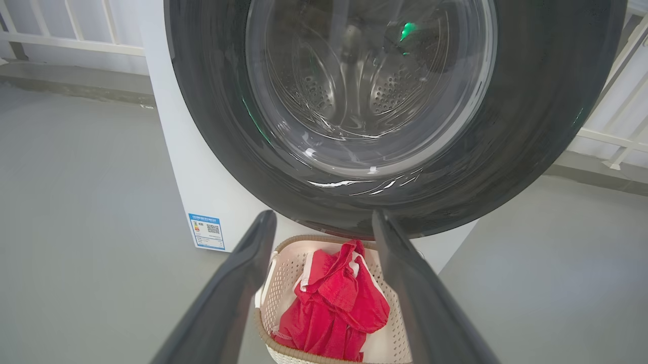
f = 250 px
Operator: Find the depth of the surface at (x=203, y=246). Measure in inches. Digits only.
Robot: 22.6
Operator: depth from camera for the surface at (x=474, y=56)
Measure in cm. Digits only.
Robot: 33.2
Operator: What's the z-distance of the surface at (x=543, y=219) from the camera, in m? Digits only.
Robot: 0.998
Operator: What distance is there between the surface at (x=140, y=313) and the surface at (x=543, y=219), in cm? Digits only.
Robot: 138.8
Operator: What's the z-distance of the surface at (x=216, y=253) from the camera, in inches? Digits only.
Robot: 23.2
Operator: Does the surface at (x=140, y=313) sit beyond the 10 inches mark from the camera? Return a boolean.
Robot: true
